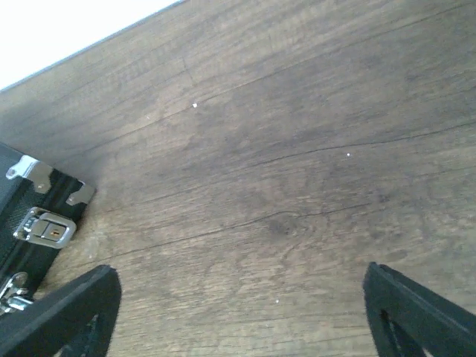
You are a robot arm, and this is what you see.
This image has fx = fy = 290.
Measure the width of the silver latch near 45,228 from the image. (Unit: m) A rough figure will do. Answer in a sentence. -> Measured across, the silver latch near 45,228 comes to 0.03 m.
